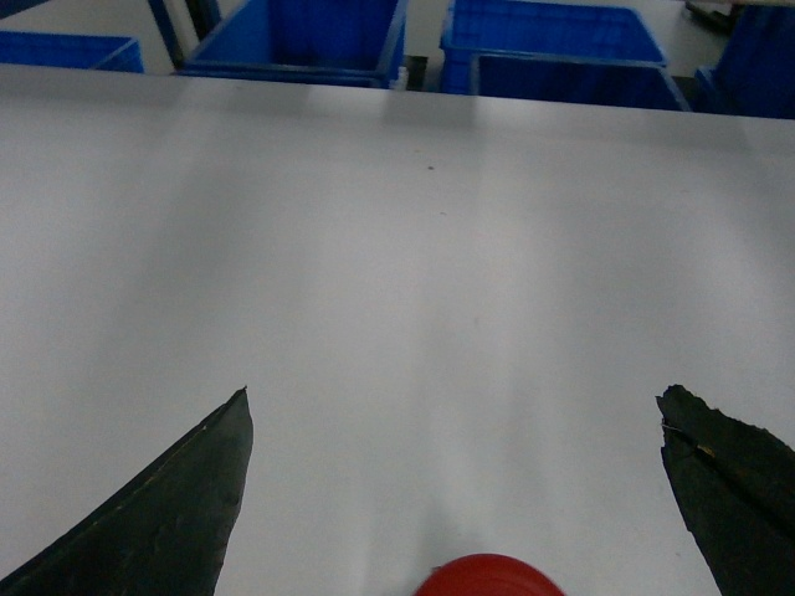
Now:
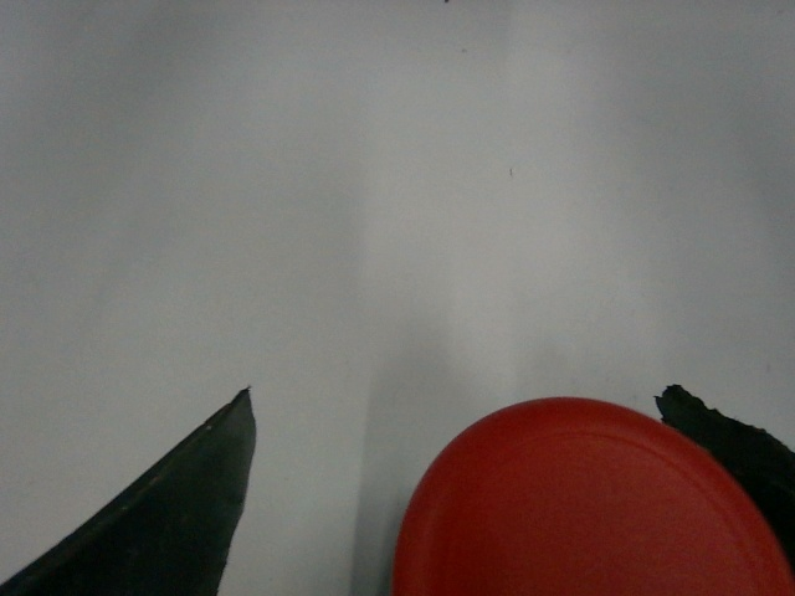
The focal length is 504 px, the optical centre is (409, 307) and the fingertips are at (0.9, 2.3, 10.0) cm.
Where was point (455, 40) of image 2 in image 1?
[436, 203]
